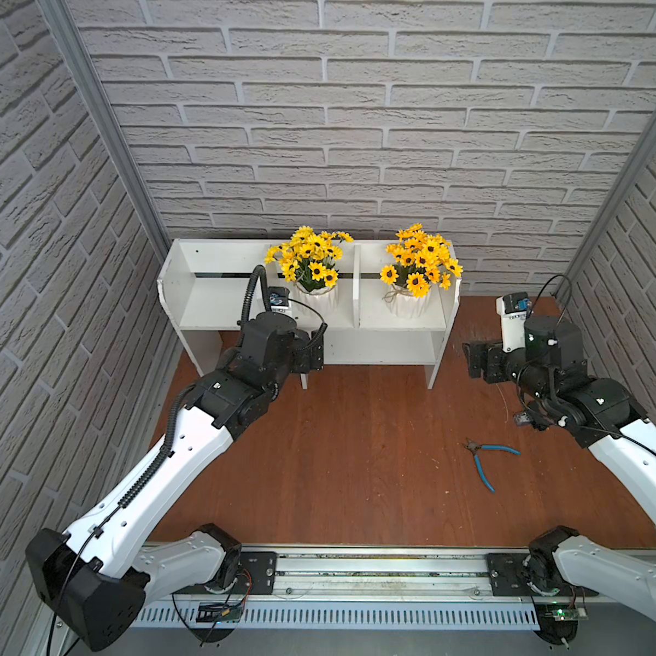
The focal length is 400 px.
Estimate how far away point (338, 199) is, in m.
1.038
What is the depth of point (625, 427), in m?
0.465
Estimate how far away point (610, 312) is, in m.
1.038
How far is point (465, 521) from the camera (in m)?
0.822
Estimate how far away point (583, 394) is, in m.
0.492
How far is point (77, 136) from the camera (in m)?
0.793
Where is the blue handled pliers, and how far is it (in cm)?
(475, 449), 91.7 cm
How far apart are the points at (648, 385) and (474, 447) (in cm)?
41.8
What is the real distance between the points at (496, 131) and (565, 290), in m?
0.574
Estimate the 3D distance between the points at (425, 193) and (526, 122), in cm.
26.7
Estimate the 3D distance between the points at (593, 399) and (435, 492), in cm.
47.5
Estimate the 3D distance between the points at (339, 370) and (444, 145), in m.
0.608
